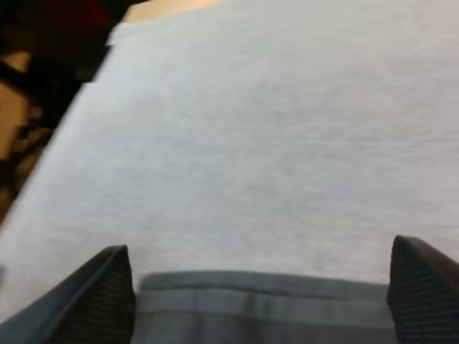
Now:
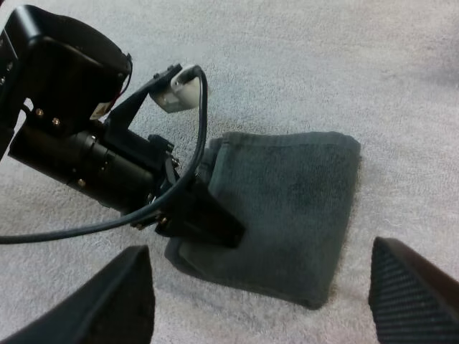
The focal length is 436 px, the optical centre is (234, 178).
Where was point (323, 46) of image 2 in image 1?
[413, 143]
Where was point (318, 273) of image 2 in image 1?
out of view
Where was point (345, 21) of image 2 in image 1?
[442, 100]
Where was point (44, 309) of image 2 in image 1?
out of view
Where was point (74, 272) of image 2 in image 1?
out of view
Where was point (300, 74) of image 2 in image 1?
[385, 190]
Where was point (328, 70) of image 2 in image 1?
[428, 182]
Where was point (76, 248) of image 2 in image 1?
out of view
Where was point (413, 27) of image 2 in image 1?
out of view
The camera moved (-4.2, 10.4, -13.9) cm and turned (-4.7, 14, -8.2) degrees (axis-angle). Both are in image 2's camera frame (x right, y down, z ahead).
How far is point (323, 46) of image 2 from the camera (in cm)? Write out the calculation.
Match in image 1: (413, 143)
Lens distortion: small
Corrected for the turn = (413, 143) rotated by (4.7, -14, 8.2) degrees = (304, 127)
Disparity in y = 127 - 46 = 81 px
Pixels from centre = 127 - 178 = -51 px
Depth = (focal length * move down - pixels from centre * move ahead) / disparity = (436 * 10.4 - (-51) * (-13.9)) / 81 = (4534.4 - 708.9) / 81 = 3825.5 / 81 = 47.2 cm
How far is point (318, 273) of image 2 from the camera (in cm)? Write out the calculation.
Match in image 1: out of view, so can't triangulate
Depth by eye ~ 36.5 cm
